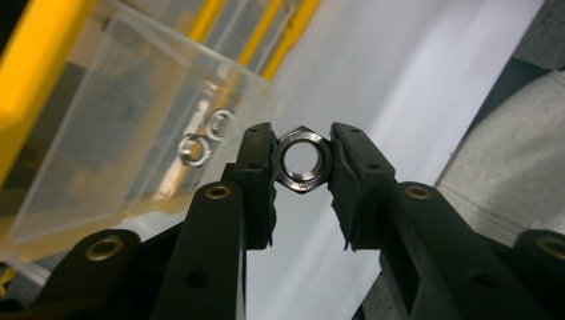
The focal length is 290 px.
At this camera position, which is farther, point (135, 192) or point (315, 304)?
point (315, 304)

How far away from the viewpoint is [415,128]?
1.264 feet

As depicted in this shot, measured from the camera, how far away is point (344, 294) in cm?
39.1

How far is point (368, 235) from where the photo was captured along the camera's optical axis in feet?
0.288

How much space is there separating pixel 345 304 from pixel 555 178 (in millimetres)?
308

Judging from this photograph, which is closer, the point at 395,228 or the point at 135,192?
the point at 395,228

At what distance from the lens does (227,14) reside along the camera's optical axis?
0.221 metres

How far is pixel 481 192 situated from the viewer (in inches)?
15.59

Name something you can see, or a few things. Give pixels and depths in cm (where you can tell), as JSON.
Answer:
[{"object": "steel hex nut", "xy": [303, 160], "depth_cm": 40.2}, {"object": "clear plastic drawer", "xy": [125, 126]}]

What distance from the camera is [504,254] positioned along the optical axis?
0.222 ft

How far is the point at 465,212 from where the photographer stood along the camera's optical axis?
1.321 feet

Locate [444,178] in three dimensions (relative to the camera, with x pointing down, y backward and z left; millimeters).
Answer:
(27, -420, -239)

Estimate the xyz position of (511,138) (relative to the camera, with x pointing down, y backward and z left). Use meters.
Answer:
(-0.029, -0.393, -0.316)

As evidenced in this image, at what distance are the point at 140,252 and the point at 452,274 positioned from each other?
0.064 m

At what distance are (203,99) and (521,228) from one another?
16.08 inches

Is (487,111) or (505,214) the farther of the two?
(487,111)

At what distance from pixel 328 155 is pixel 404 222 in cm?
4.1

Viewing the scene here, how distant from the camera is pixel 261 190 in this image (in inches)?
3.35
